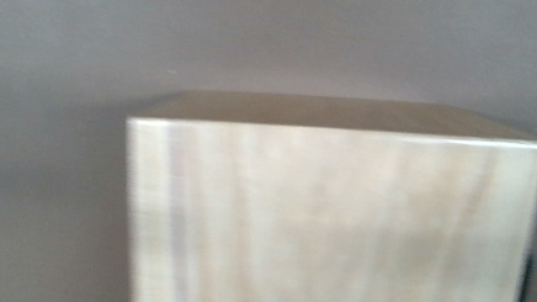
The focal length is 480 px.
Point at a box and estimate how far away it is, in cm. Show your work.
Position in the image: (339, 282)
Edges: (131, 279), (522, 279)
Apparent span = 522 - 131 = 391 px
Physical span ≈ 26.0 cm
Depth = focal length × physical span / apparent span = 480 × 26.0 / 391 = 31.9 cm
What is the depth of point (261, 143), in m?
0.296
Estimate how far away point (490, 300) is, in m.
0.314
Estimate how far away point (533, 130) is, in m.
0.498
